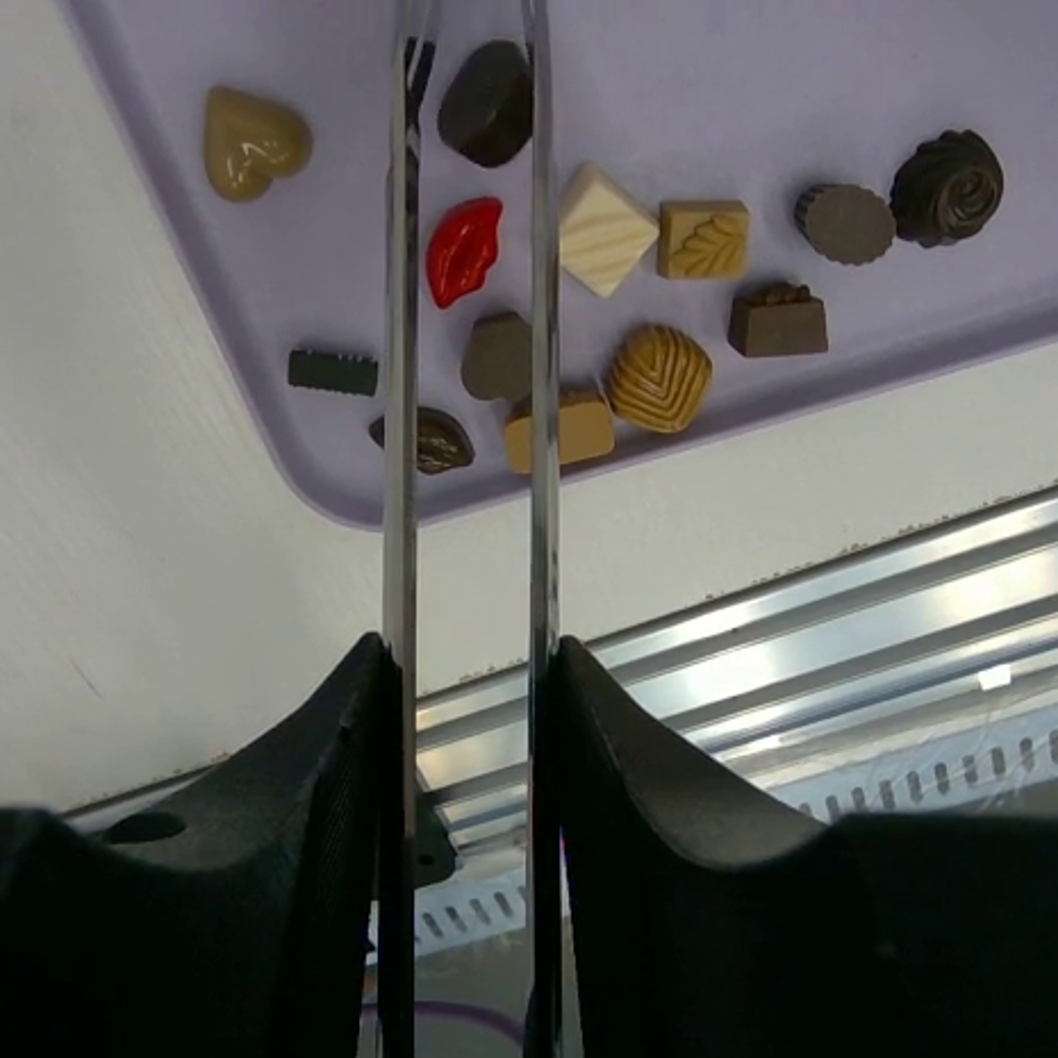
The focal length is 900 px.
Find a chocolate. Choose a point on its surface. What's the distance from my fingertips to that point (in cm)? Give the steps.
Where the fingertips would meet: pixel (468, 660), depth ≈ 14.9 cm
Chocolate: pixel (949, 183), depth ≈ 23.1 cm
Ahead = object depth − fingertip depth = 23.1 − 14.9 = 8.2 cm
Right of the fingertips ≈ 12.4 cm
Down from the fingertips ≈ -11.4 cm
Straight-line distance = √(ahead² + right² + down²) = √(8.2² + 12.4² + (-11.4)²) = 18.7 cm
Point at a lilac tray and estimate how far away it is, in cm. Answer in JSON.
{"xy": [751, 101], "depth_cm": 23.6}
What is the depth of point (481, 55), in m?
0.225
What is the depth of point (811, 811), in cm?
36.0
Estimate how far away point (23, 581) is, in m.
0.309
